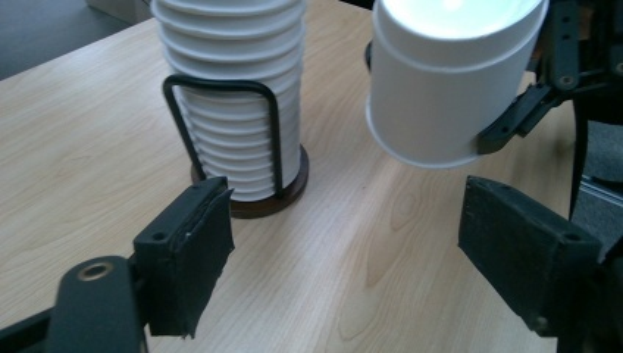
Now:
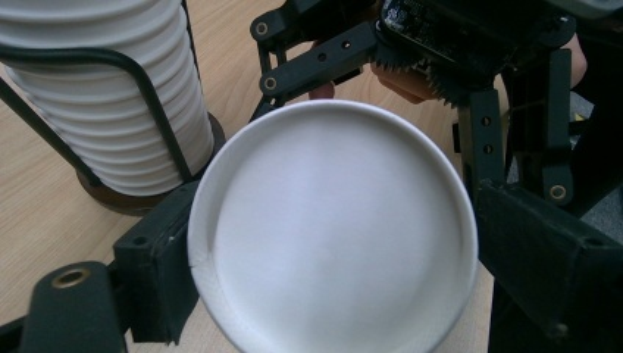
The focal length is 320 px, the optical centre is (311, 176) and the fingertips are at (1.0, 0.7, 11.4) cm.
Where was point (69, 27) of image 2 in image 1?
[235, 65]
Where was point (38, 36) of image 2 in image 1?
[213, 70]
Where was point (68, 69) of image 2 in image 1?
[223, 95]
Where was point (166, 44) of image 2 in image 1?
[291, 81]
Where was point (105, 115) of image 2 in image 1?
[235, 130]
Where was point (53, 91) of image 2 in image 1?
[206, 110]
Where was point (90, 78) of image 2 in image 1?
[236, 102]
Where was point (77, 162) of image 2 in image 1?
[198, 167]
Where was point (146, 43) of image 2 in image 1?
[279, 79]
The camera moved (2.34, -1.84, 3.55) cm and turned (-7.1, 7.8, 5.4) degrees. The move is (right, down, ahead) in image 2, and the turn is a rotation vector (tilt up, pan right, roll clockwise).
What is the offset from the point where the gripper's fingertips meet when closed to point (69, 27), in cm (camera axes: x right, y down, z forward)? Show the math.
Same point in image 1: (235, 65)
Lens distortion: small
Corrected for the turn = (235, 65) rotated by (7.1, -7.8, -5.4) degrees = (168, 23)
Parallax in x = 168 − 69 = 99 px
Pixels from centre = 168 − 311 = -143 px
Depth = (focal length × move right − pixels from centre × move ahead) / parallax = (320 × 2.34 − (-143) × 3.55) / 99 = (748.8 − (-507.65)) / 99 = 1256.45 / 99 = 12.7 cm
Right of the camera = (x − centre x) × depth / focal length = (69 − 311) × 12.7 / 320 = -9.6 cm
Down from the camera = (y − centre y) × depth / focal length = (27 − 176) × 12.7 / 320 = -5.9 cm
Offset = (right, down, depth) − fingertips = (-9.6, -5.9, 12.7) − (1.0, 0.7, 11.4) = (-10.6, -6.6, 1.3) cm
Between the fingers? no
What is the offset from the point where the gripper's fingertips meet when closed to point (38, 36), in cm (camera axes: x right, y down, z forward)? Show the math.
Same point in image 1: (213, 70)
Lens distortion: small
Corrected for the turn = (213, 70) rotated by (7.1, -7.8, -5.4) degrees = (144, 29)
Parallax in x = 144 − 38 = 106 px
Pixels from centre = 144 − 311 = -167 px
Depth = (focal length × move right − pixels from centre × move ahead) / parallax = (320 × 2.34 − (-167) × 3.55) / 106 = (748.8 − (-592.85)) / 106 = 1341.65 / 106 = 12.7 cm
Right of the camera ≈ -11.0 cm
Down from the camera ≈ -5.6 cm
Offset = (right, down, depth) − fingertips = (-11.0, -5.6, 12.7) − (1.0, 0.7, 11.4) = (-12.0, -6.3, 1.3) cm
Between the fingers? no
